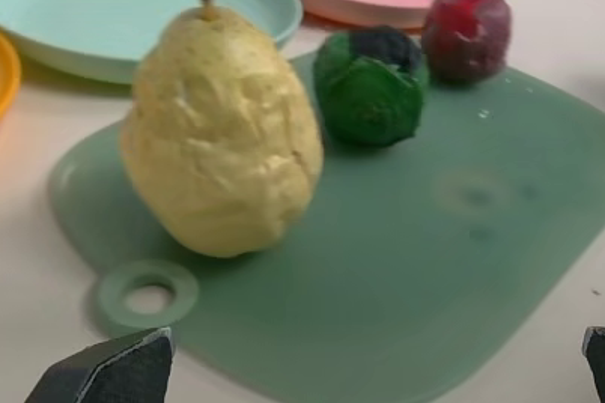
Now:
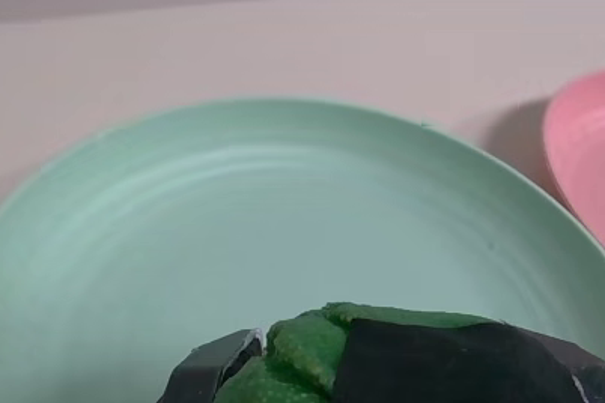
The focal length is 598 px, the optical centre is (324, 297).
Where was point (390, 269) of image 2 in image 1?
[179, 3]
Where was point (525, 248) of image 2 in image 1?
out of view
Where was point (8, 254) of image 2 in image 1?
out of view
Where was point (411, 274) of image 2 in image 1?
[190, 4]
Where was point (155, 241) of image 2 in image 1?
[54, 0]
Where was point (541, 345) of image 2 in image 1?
on the gripper
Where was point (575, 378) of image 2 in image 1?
on the gripper
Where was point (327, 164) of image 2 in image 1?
out of view
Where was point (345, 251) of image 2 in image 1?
out of view
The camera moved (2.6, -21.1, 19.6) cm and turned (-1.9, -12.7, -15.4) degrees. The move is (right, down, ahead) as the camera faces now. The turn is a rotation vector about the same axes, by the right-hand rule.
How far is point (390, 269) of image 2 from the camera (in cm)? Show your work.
Match in image 1: (179, 3)
Lens distortion: small
Corrected for the turn = (179, 3) rotated by (1.9, 12.7, 15.4) degrees = (397, -28)
Parallax in y = -28 - 269 = -297 px
Pixels from centre = -28 - 297 = -325 px
Depth = (focal length * move down - pixels from centre * move ahead) / parallax = (598 * (-21.1) - (-325) * 19.6) / (-297) = (-12617.8 - (-6370)) / (-297) = -6247.8 / (-297) = 21.0 cm
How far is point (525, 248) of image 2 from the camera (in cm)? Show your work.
Match in image 1: out of view, so can't triangulate
Depth by eye ≈ 21.0 cm
